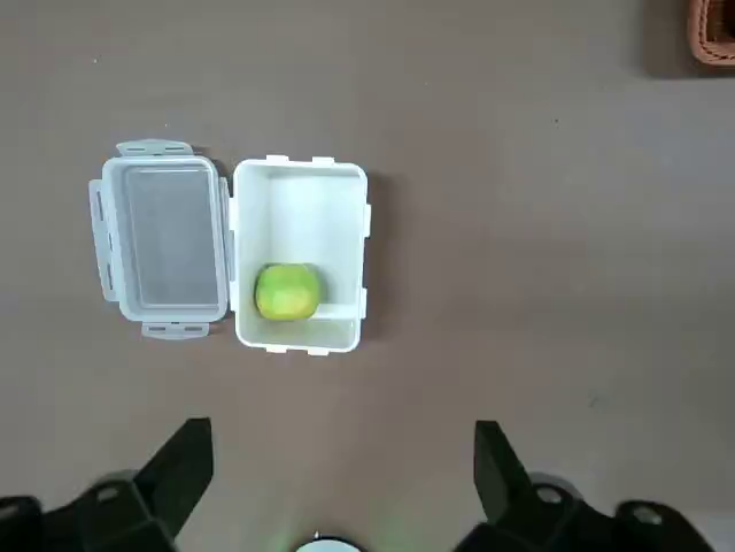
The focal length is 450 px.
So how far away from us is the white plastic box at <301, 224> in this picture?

60.2 cm

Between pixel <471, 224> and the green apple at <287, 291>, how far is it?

25.8 cm

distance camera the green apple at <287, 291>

54.0 cm

